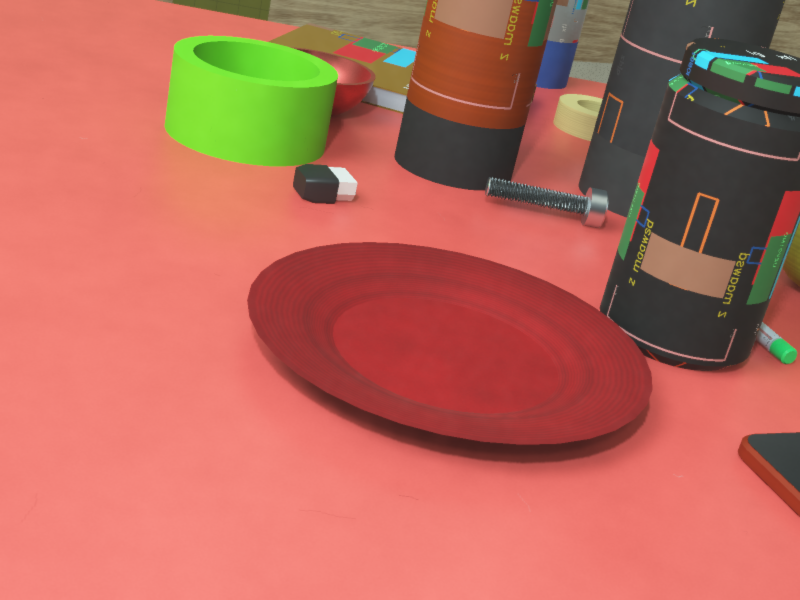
Which is nearer in depth, the plate at x=449, y=343 or the plug at x=324, y=184?
Answer: plate
Which is nearer in depth, the point at x=698, y=113 or the point at x=355, y=50?
Answer: point at x=698, y=113
Which is nearer in depth, the jar at x=711, y=208 or the point at x=561, y=68?
Answer: jar at x=711, y=208
Which is nearer in depth, the point at x=174, y=80 or the point at x=416, y=299?
Answer: point at x=416, y=299
